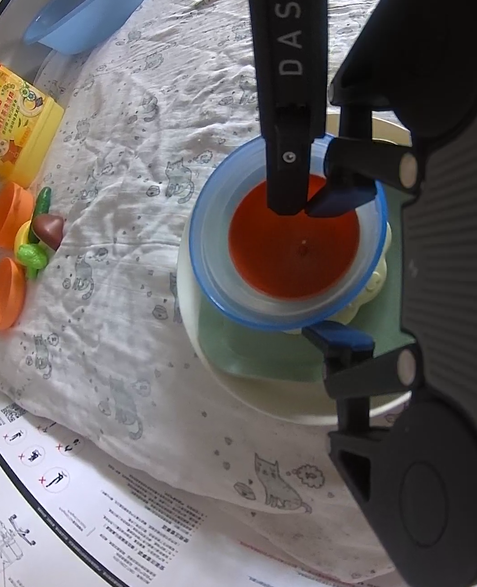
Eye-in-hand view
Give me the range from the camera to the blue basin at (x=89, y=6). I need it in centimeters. 33.4 cm
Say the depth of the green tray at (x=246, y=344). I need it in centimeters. 20.5 cm
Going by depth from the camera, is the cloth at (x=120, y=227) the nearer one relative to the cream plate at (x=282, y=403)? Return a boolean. false
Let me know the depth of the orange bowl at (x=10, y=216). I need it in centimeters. 34.4 cm
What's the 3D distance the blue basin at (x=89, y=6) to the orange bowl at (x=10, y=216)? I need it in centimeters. 35.1 cm
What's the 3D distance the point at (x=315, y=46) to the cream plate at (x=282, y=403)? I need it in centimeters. 16.7 cm
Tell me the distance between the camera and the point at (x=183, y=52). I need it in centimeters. 31.9 cm
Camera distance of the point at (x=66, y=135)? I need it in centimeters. 38.3 cm
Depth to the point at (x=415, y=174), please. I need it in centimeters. 5.8 cm
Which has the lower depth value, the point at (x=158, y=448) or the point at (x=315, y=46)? the point at (x=315, y=46)
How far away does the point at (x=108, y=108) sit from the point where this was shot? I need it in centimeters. 35.0 cm
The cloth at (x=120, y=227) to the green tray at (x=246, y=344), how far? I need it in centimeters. 16.8 cm
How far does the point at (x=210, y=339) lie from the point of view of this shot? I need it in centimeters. 20.9 cm
